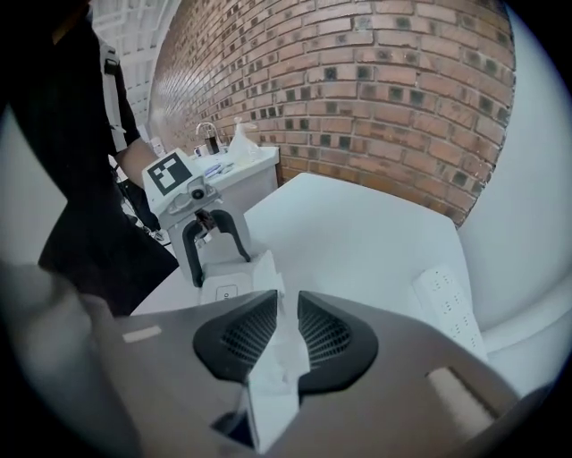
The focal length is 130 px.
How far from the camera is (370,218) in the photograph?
327 millimetres

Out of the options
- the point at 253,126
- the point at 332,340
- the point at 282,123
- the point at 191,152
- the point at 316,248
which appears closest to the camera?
the point at 332,340

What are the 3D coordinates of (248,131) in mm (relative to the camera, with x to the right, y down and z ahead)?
(-246, -543, 689)

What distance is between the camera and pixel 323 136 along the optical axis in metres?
0.47

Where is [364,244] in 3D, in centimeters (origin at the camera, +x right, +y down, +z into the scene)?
(16.4, 4.6, 27.1)

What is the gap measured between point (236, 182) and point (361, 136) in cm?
54.4

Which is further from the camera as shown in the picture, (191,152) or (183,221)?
(191,152)

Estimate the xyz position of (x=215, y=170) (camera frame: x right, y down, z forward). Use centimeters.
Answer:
(-36.3, -26.2, 58.9)

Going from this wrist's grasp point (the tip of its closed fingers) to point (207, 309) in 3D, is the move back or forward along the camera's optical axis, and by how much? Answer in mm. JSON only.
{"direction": "back", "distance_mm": 44}

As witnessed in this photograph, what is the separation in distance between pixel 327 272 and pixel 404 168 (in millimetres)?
430

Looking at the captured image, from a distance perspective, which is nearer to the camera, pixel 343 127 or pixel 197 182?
pixel 197 182

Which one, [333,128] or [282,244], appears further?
[333,128]

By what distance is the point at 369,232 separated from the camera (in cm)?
29.5

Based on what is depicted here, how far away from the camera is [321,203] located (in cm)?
38.9

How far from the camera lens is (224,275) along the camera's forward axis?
0.17m

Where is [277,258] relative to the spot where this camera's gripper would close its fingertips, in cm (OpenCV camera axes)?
(-1.7, 1.9, 16.0)

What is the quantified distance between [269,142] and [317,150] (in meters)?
0.29

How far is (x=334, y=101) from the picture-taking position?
1.168 ft

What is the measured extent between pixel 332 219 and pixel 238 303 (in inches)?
11.90

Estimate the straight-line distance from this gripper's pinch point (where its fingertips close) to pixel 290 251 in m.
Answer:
0.17

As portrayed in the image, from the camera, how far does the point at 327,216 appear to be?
34.8cm

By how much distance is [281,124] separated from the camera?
0.54 m

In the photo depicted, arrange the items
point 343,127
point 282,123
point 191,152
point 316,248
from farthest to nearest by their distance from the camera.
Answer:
point 191,152 → point 282,123 → point 343,127 → point 316,248

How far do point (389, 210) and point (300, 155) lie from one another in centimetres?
44.5

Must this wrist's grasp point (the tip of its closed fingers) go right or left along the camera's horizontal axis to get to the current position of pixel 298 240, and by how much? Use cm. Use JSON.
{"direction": "right", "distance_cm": 2.6}

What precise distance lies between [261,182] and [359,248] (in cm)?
58.5

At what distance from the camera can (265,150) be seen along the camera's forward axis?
0.66 m
